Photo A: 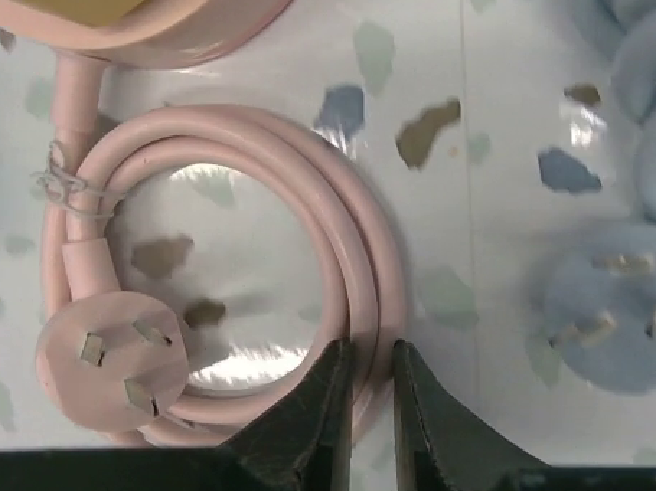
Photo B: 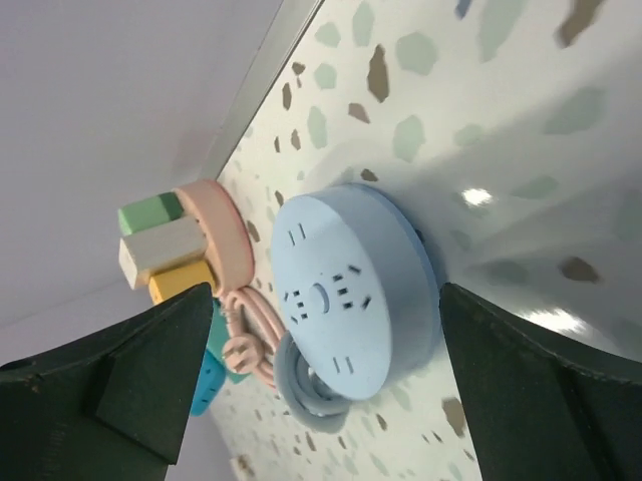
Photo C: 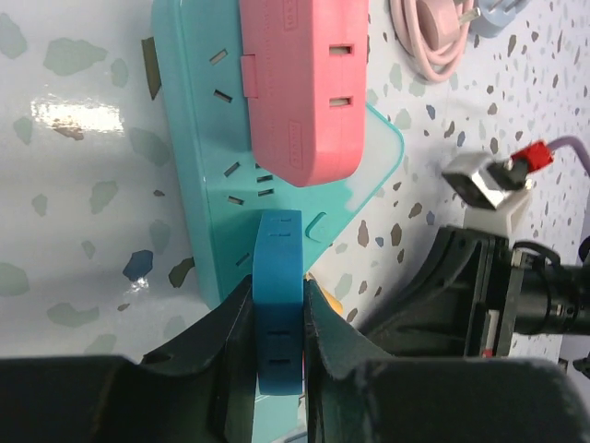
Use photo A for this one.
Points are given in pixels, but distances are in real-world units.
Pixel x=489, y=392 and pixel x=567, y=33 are 8.9 centimetres apart.
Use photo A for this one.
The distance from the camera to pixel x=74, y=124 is 14.8 centimetres.
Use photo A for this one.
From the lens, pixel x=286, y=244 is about 15.3 centimetres away.
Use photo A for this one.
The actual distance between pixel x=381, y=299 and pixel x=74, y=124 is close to 8.8 centimetres.
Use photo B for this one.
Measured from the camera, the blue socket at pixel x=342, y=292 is 16.7 centimetres away.
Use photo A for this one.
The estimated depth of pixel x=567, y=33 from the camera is 12.5 centimetres.
